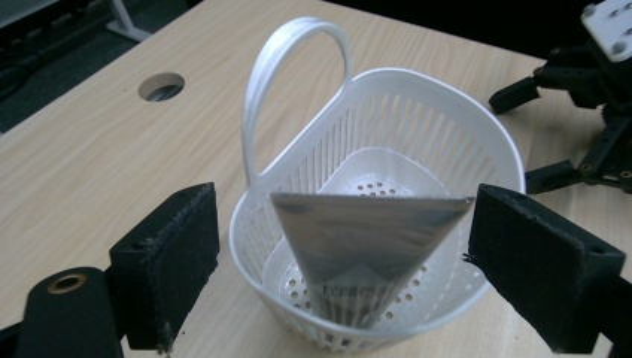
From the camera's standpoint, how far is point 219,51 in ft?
1.270

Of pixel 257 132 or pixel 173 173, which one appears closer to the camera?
pixel 173 173

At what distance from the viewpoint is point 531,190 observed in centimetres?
25.3

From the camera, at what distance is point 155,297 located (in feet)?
0.210

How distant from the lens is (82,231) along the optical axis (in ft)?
0.824

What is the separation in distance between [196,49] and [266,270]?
1.014 ft

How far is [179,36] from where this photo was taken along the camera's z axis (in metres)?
0.406

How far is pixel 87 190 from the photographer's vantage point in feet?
0.897

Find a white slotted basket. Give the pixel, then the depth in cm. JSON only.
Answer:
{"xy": [418, 127], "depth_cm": 22.5}

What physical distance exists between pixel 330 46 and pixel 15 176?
33.9 cm

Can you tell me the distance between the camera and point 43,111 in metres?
0.330

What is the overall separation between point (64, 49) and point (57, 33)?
0.162 metres

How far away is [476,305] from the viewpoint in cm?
22.0

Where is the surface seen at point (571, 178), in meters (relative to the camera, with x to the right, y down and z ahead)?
(0.191, -0.001, 0.239)

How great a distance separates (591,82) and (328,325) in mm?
286

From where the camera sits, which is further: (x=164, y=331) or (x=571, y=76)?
(x=571, y=76)

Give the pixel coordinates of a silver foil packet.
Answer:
(368, 237)

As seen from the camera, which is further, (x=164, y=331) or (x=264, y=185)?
(x=264, y=185)

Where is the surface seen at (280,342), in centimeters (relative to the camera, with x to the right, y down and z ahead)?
(-2.3, 10.4, 20.7)
